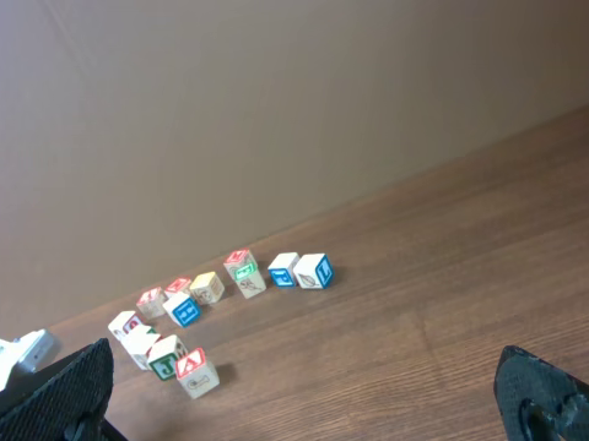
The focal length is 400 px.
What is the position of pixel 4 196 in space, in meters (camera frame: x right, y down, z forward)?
(-0.435, -0.036, 0.602)

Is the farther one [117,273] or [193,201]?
[117,273]

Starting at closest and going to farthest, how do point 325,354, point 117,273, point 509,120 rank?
1. point 325,354
2. point 509,120
3. point 117,273

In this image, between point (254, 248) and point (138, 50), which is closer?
point (138, 50)

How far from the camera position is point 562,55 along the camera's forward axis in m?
0.548

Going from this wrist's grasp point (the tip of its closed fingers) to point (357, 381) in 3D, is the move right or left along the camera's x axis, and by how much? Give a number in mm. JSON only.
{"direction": "right", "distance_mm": 49}

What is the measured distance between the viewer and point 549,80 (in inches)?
22.15

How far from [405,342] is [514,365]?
261 millimetres

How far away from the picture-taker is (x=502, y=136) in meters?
0.596

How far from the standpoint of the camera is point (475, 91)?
56.6 centimetres

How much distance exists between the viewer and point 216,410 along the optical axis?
0.357 m

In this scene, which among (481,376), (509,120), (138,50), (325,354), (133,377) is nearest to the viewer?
(481,376)

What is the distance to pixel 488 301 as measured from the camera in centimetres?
33.2

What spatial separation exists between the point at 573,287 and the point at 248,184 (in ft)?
1.426

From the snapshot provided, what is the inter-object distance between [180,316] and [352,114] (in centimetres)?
36.3

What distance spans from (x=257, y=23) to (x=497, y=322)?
0.448 metres

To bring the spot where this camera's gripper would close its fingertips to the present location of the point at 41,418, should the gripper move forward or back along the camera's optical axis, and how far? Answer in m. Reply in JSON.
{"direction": "back", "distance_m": 0.023}

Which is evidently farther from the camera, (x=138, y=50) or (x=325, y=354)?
(x=138, y=50)

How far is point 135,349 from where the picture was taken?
45.1cm

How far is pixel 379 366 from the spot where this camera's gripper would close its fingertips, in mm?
251

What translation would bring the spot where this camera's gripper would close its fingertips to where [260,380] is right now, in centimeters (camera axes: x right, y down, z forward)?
(-3.3, 11.3, 27.3)

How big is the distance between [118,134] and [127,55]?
0.355ft

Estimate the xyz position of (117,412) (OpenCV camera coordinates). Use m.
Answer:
(-0.184, 0.200, 0.416)

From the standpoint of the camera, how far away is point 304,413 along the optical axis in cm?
31.4

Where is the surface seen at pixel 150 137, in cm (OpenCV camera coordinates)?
(-20.6, -11.9, 57.4)

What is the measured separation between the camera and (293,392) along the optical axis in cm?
33.8

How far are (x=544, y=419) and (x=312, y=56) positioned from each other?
0.530 metres
